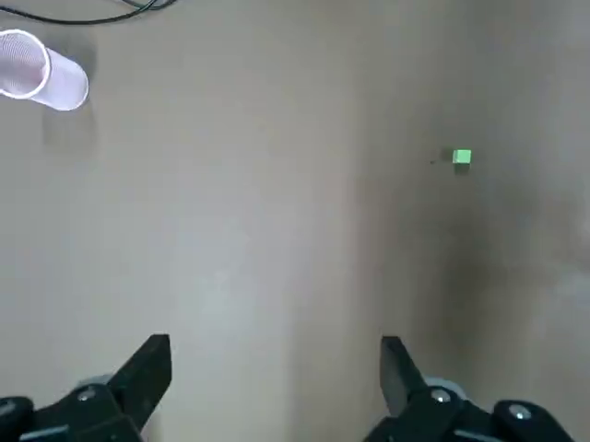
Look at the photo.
Question: Tell me how far into the scene the point at (152, 302) sits, measured from the camera.
A) 4.3 inches
B) 7.6 inches
C) 13.7 inches
D) 24.5 inches
Answer: D) 24.5 inches

Question: I want to know how far the point at (269, 210) is from the camera.
A) 23.6 inches
B) 12.2 inches
Answer: A) 23.6 inches

Question: Distance, the point at (152, 302) to the point at (56, 354)?
A) 16.9 inches
B) 35.2 inches
C) 8.2 inches
D) 3.9 inches
Answer: C) 8.2 inches

Question: How much more remote from the camera is the point at (109, 319) than the point at (489, 425)?
A) 10.9 inches
B) 21.2 inches
C) 41.2 inches
Answer: B) 21.2 inches

Question: What's the distance from my viewpoint to the point at (411, 155)?
A) 72.0 inches
B) 127.7 inches
C) 40.6 inches
D) 22.9 inches
Answer: D) 22.9 inches

